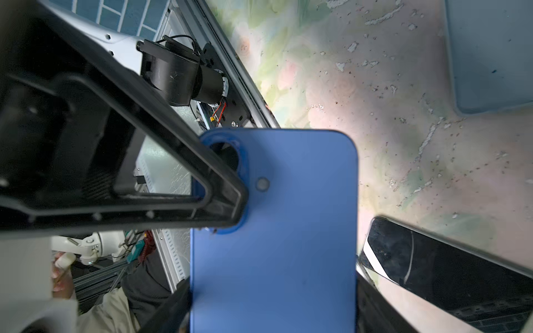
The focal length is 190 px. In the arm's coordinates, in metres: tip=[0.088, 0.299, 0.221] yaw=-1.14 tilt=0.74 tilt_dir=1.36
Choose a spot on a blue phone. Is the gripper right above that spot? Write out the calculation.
Blue phone: at (274, 244)
Where the gripper would land: (269, 281)
Offset right in the image ≈ 0.009 m
Offset up in the image ≈ 0.022 m
Image right, in the arm's axes = (cos(yaw), sin(yaw)) = (cos(-1.14), sin(-1.14)) = (0.418, -0.909)
Image up, in the arm's axes = (-sin(yaw), cos(yaw)) = (0.909, 0.418)
Move = offset right · image right + offset up · image up = 0.009 · (0.418, -0.909) + 0.022 · (0.909, 0.418) = (0.024, 0.001) m
Goal = tip + move = (0.088, 0.299) + (0.024, 0.001) = (0.112, 0.300) m
Distance to move = √(0.024² + 0.001²) = 0.024 m
Lined up (within 0.02 m)? 0.024 ≥ 0.02, so no
